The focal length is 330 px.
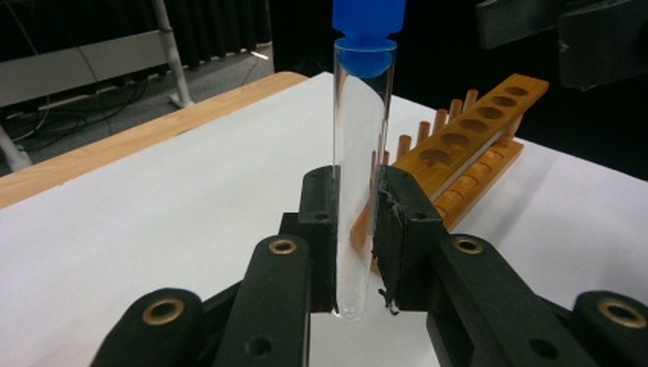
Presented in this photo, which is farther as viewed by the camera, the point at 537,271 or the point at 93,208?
the point at 93,208

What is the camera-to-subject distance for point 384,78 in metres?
0.07

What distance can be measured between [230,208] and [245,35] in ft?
7.77

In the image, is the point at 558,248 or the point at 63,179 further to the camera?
the point at 63,179

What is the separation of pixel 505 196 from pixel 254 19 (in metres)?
2.44

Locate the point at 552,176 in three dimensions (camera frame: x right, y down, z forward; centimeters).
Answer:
(24.1, -0.8, 34.8)

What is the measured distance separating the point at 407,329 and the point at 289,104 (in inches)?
13.41

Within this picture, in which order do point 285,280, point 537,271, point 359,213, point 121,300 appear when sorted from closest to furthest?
point 285,280 < point 359,213 < point 121,300 < point 537,271

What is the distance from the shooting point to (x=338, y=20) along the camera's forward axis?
0.214 feet

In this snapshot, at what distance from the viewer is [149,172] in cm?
34.8

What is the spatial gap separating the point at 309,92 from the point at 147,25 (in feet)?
6.07

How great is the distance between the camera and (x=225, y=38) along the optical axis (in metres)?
2.26

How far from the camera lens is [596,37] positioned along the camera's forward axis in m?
0.10

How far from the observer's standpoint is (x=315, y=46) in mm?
1366

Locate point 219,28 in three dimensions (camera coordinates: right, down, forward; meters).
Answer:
(-0.692, -1.030, 2.181)

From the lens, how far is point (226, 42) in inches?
90.15

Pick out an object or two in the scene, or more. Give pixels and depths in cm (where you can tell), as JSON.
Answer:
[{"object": "wooden rack", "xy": [465, 146], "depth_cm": 23.6}, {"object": "clear test tube", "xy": [362, 153]}]

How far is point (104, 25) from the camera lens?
5.596 ft
